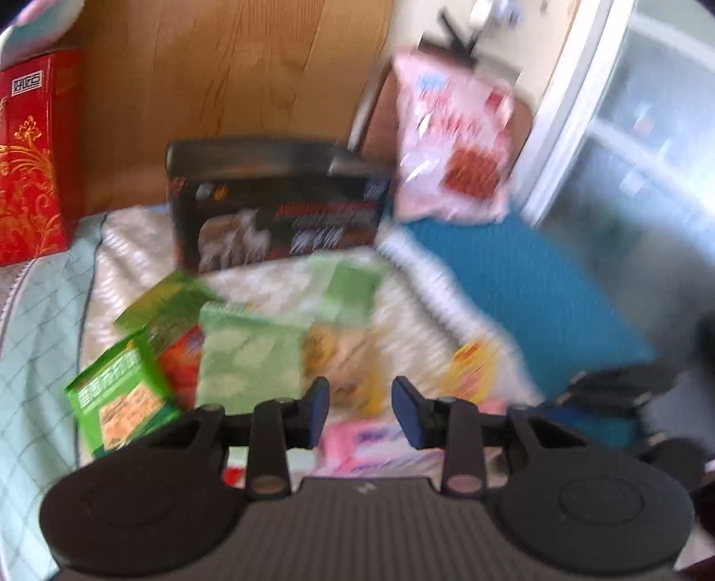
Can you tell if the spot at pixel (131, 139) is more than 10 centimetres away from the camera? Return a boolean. True
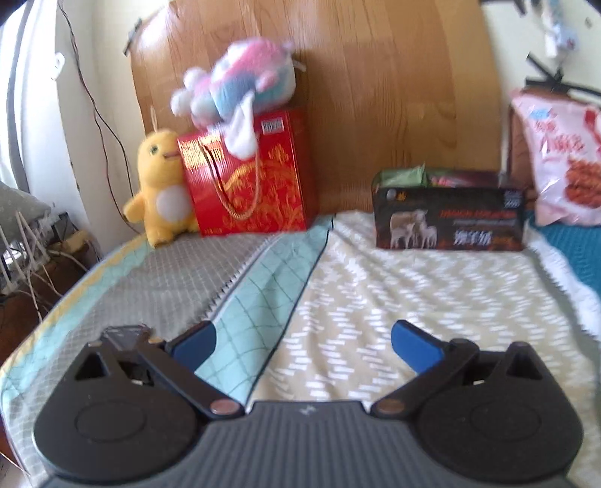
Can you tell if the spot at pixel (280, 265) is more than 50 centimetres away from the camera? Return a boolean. False
